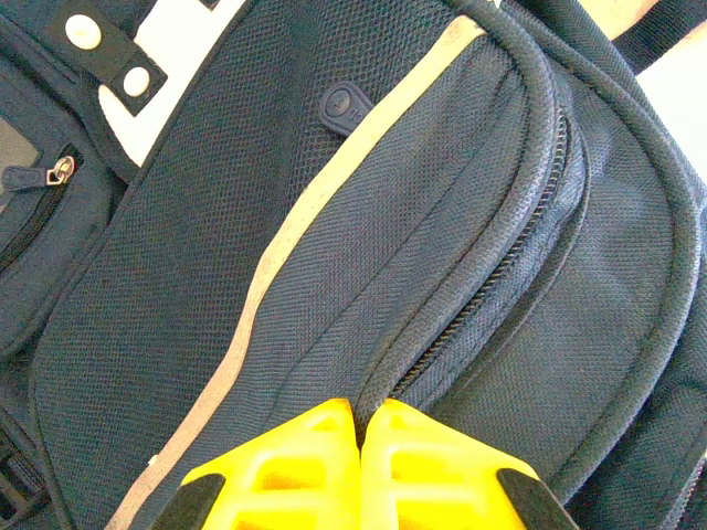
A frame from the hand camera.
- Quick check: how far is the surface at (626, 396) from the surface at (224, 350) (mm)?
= 122
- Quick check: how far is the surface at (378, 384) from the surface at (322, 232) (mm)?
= 51
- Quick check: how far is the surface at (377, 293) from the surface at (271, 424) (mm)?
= 51
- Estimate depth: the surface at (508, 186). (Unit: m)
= 0.100
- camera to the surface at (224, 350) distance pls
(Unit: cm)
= 15.2
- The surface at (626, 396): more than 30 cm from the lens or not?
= No
